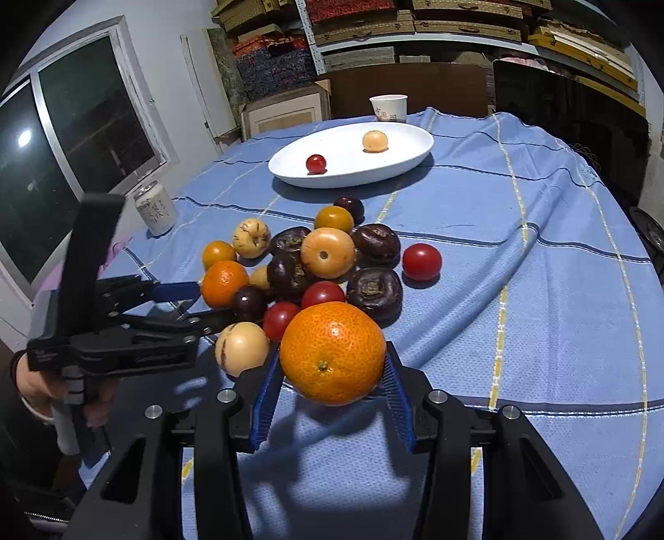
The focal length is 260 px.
Question: Right or left: which direction should I push the blue cloth at (513, 209) to close its gap with the photo's centre line?
Answer: left

Question: If a printed copy of the photo were rotated by 180 degrees once, where would the blue cloth at (513, 209) be, right or left?
Answer: left

Question: Suppose the picture is drawn on a screen starting at its bottom row. Which shows up first, the red tomato at (423, 261) or the tangerine at (333, 347)?
Answer: the tangerine

Question: If the red tomato at (423, 261) were perfectly sharp in this shot, would any blur on the tangerine at (333, 347) come from it being in front of the focus or behind the focus?
Answer: in front of the focus

Question: Measuring distance in pixels from the image's bottom edge, which of the red tomato at (423, 261) or the tangerine at (333, 347) is farther?
Answer: the red tomato

